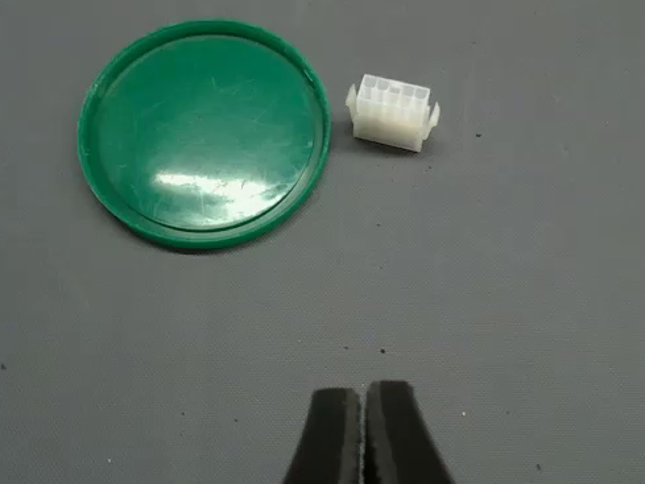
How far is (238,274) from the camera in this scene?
0.846 ft

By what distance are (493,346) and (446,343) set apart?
1.4 centimetres

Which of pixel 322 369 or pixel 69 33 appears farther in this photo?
pixel 69 33

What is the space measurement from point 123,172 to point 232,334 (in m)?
0.068

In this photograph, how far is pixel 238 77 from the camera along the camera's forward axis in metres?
0.280

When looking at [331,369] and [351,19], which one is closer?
[331,369]

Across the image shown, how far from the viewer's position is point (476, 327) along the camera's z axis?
247 mm

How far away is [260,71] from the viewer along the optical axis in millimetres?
280

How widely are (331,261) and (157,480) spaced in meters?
0.084

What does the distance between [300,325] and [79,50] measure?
0.433 ft

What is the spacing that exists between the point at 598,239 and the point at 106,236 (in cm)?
15.9

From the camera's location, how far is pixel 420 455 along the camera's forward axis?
0.475 ft

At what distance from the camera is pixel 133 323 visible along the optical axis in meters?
0.254

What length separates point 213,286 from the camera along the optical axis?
0.257m

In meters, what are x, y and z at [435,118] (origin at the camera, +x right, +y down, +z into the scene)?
(0.037, -0.041, 0.261)

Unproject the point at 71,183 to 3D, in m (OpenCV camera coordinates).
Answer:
(-0.085, -0.020, 0.273)

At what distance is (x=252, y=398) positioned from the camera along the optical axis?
0.243m

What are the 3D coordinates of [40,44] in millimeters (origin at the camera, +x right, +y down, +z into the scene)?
(-103, -72, 294)

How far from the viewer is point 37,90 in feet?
0.942

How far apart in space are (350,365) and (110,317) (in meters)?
0.078
